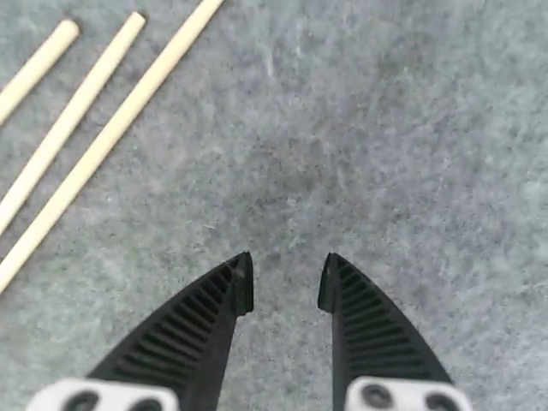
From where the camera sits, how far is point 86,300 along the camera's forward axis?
140 mm

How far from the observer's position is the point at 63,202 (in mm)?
135

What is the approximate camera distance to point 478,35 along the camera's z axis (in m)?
0.13

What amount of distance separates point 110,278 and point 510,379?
0.16 metres

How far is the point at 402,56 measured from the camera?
13.4 cm

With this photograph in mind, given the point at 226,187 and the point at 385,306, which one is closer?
the point at 385,306

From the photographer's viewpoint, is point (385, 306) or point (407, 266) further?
point (407, 266)

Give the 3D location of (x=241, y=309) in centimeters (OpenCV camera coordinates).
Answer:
(-0.8, 3.3, 11.8)

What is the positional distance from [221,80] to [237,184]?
0.118 ft

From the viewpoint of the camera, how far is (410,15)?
132 mm

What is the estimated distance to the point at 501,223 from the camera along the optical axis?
142mm

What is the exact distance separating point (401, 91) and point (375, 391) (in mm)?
99

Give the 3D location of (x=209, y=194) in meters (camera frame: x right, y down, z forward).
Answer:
(-0.021, -0.002, 0.137)

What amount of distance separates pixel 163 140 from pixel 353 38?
7.3cm

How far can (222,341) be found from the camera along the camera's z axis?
10.3 centimetres

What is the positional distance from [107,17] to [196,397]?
0.12 m

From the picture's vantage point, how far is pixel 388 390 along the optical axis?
2.92 inches

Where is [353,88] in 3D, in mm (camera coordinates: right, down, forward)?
(29, -39, 134)

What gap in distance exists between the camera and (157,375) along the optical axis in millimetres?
82

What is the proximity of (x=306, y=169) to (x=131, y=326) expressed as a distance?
0.280 feet

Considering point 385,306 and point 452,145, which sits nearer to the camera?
point 385,306
